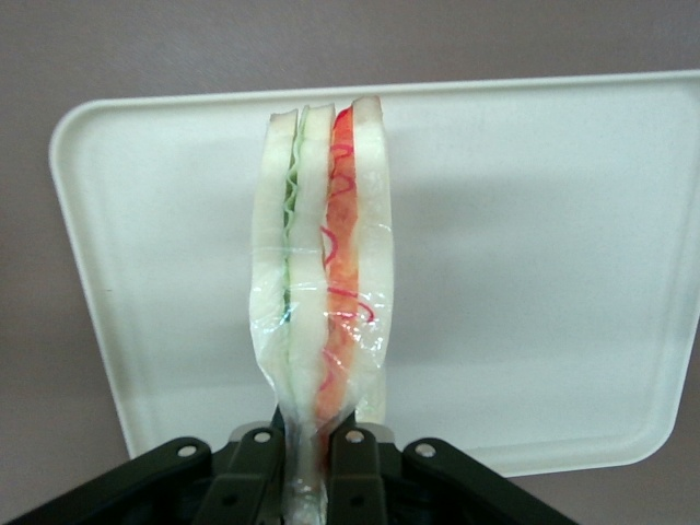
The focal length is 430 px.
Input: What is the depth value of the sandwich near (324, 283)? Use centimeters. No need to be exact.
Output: 13 cm
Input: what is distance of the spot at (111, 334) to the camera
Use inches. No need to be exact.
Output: 10 in
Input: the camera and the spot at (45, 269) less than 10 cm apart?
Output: no
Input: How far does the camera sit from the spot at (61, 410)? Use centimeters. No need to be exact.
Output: 28 cm
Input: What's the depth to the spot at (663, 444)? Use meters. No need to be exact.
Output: 0.32 m
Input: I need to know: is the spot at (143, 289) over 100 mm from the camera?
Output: yes
